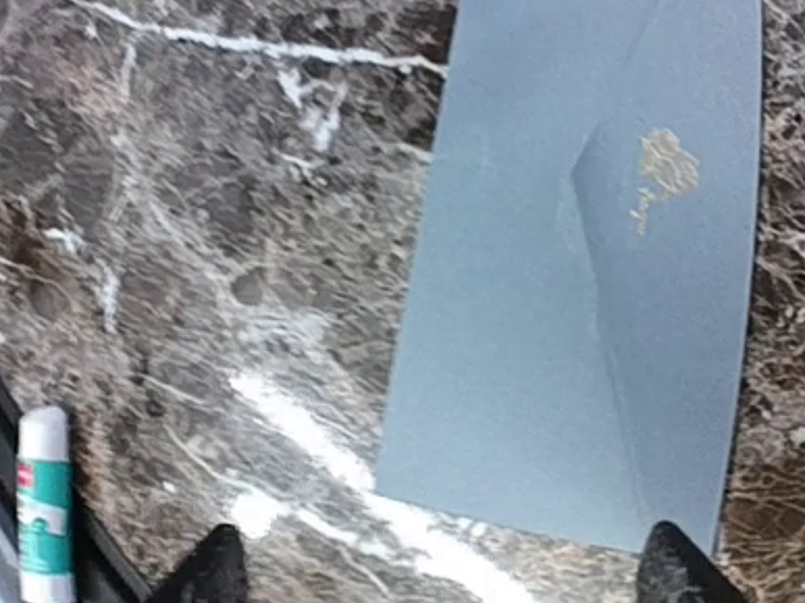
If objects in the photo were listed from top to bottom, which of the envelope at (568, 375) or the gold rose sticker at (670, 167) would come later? the envelope
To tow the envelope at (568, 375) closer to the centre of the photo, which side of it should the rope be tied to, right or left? left
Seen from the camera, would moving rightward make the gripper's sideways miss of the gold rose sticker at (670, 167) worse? no
